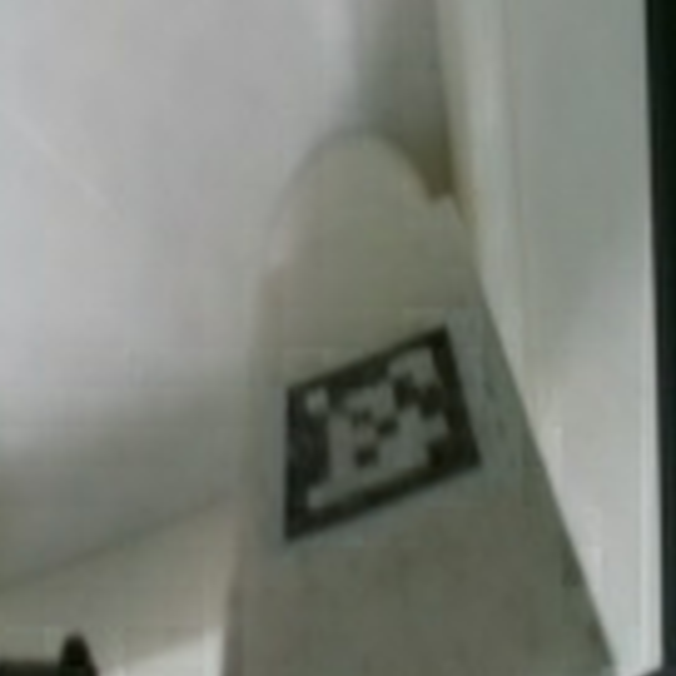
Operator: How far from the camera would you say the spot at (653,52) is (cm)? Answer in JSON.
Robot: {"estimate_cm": 14.7}
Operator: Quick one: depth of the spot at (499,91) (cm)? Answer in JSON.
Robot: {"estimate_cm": 11.6}
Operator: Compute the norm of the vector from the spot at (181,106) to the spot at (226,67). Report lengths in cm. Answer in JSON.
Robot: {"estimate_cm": 0.9}
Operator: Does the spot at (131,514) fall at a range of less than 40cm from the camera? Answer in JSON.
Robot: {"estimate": true}
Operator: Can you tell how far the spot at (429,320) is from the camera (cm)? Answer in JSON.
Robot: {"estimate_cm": 9.8}
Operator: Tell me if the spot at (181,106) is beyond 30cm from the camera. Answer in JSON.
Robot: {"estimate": false}
